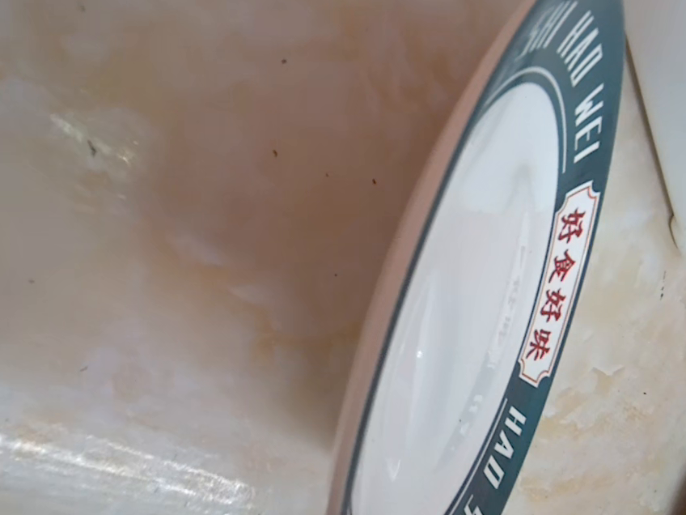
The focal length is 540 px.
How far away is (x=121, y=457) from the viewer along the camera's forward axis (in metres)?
0.142

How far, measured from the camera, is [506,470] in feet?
0.673

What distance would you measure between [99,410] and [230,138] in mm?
73

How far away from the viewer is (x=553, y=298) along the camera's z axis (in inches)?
8.02

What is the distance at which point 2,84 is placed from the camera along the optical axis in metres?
0.107

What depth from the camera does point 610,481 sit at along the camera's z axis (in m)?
0.303

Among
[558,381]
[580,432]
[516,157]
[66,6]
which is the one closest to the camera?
[66,6]

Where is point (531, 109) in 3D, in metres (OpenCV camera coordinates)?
(0.052, -0.038, 0.155)

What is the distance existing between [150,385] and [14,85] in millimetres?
74

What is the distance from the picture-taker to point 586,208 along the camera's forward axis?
196mm

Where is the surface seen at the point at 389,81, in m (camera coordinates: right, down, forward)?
(0.013, -0.046, 0.155)

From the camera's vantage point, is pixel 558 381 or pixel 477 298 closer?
pixel 477 298

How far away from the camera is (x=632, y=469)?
0.313 meters

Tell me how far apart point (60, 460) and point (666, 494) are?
366 millimetres

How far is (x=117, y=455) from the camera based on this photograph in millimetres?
141

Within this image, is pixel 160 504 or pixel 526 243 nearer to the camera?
pixel 160 504

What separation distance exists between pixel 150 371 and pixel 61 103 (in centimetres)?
6.5

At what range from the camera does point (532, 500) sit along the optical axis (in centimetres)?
26.3

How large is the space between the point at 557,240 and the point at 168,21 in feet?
0.466

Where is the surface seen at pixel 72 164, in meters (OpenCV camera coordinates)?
(-0.059, -0.019, 0.117)

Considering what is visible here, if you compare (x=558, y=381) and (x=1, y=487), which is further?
(x=558, y=381)

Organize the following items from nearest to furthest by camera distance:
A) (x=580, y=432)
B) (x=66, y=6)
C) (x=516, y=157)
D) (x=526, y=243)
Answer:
(x=66, y=6)
(x=516, y=157)
(x=526, y=243)
(x=580, y=432)

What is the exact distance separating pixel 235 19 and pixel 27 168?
5.6 cm
